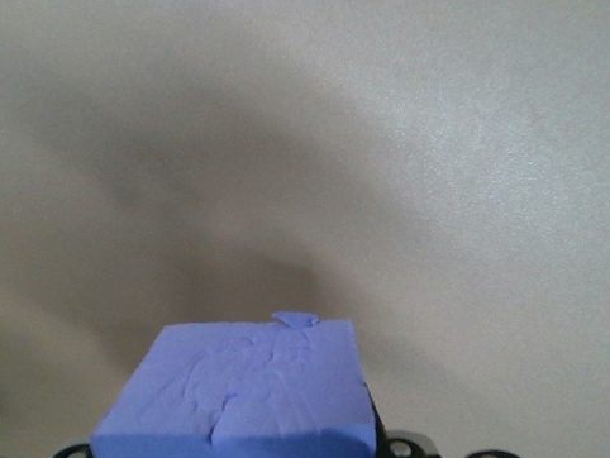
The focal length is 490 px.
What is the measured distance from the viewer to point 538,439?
0.678ft

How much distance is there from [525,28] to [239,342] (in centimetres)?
14.7

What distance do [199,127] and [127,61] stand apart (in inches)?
1.52

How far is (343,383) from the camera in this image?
0.120m

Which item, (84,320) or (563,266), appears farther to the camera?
(84,320)

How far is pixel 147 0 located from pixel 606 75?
0.563 ft

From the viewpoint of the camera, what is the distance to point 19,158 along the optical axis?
20.2cm

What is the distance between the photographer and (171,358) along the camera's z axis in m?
0.131

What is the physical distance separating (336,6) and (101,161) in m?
0.111

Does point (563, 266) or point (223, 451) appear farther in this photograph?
point (563, 266)

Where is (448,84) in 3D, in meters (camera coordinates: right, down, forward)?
(0.053, -0.053, 0.181)

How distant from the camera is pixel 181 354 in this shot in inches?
5.24

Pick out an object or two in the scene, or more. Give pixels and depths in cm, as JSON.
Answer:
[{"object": "purple foam cube", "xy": [241, 416], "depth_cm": 10.7}]

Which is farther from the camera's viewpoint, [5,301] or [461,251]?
[5,301]

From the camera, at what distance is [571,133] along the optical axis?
0.181m

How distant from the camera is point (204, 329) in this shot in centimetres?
14.7

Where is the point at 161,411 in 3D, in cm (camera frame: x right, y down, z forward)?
(-3.2, 4.1, 10.8)

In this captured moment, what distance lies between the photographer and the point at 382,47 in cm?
18.1
